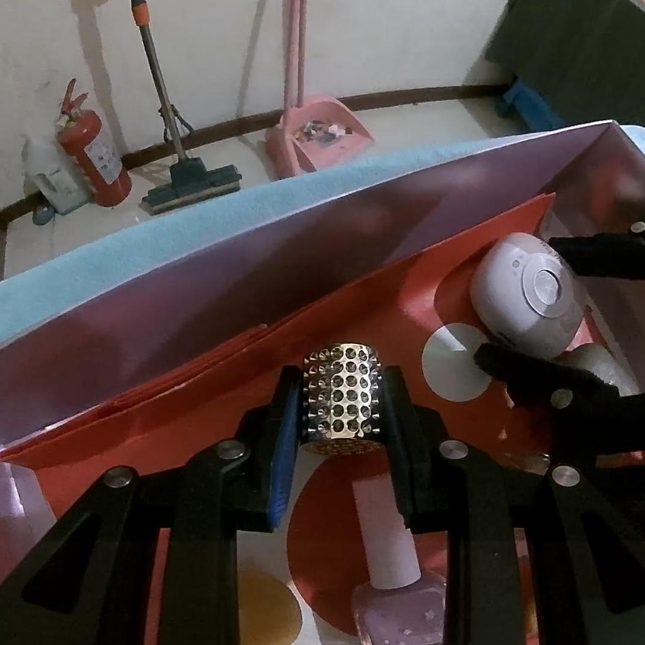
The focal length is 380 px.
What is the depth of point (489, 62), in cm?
119.8
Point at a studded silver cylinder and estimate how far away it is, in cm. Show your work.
Pixel: (340, 373)
Edge pixels: (307, 399), (379, 398)
Apparent span = √((379 − 307)² + (399 − 398)²) = 72 px
Actual span ≈ 2.1 cm
Depth = focal length × actual span / apparent span = 380 × 2.1 / 72 = 11.1 cm
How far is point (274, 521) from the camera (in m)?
0.065
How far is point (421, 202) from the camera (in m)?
0.110
